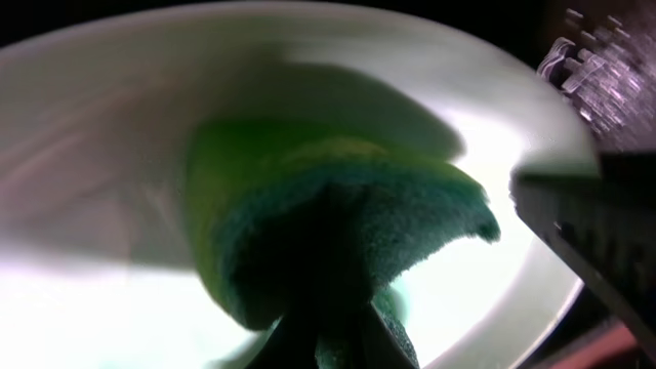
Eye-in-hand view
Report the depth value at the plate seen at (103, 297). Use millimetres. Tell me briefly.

Looks like 89 millimetres.

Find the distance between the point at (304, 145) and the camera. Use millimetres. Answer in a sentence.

That's 72 millimetres.

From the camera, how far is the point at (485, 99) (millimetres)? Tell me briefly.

Approximately 79 millimetres.

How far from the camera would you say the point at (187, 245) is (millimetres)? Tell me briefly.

88 millimetres.

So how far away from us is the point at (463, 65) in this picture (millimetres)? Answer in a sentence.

Its depth is about 72 millimetres.

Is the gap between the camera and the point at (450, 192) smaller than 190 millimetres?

Yes.

